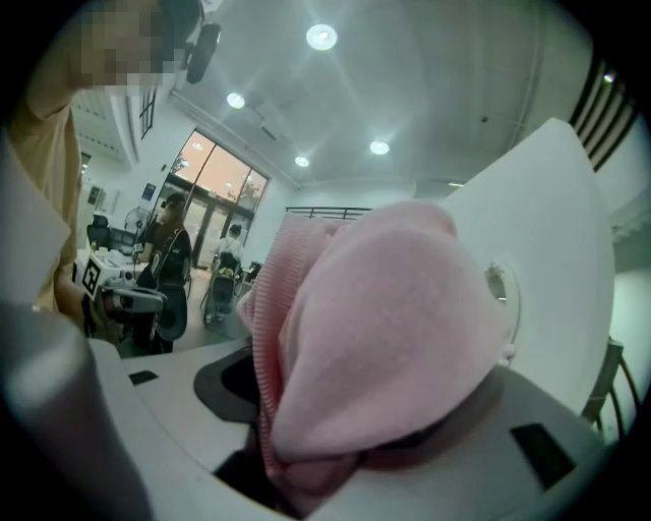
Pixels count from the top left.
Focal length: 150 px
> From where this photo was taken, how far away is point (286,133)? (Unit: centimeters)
Estimated at 524.7 centimeters.
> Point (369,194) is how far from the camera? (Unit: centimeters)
About 576.5 centimeters.
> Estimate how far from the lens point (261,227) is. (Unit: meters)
About 7.006 meters.
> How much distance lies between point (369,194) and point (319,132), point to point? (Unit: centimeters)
Approximately 309.2 centimeters.
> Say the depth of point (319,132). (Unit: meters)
About 4.873 meters.
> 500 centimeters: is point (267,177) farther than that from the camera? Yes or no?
yes
